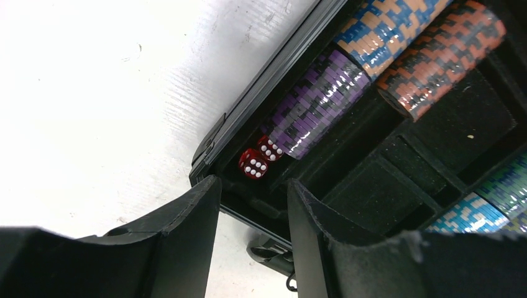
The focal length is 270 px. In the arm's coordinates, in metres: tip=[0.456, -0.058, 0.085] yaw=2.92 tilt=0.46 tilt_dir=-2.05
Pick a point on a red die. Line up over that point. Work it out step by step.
Red die: pixel (253, 164)
Spot straight below the gripper: (246, 143)
Error right in the image ≈ 0.004 m
Error up in the image ≈ -0.013 m
Image right, in the arm's axes = (cos(yaw), sin(yaw)) = (cos(2.92), sin(2.92)) = (-0.976, 0.220)
Image up, in the arm's axes = (-sin(yaw), cos(yaw)) = (-0.220, -0.976)
Move = error right × image right + error up × image up = 0.004 × (-0.976, 0.220) + (-0.013) × (-0.220, -0.976) = (-0.001, 0.014) m
New position = tip + move = (0.456, -0.058) + (-0.001, 0.014) = (0.455, -0.044) m
Length of the move = √((-0.001)² + 0.014²) = 0.014 m
Lined up to begin with (within 0.02 m)? 0.014 < 0.02, so yes
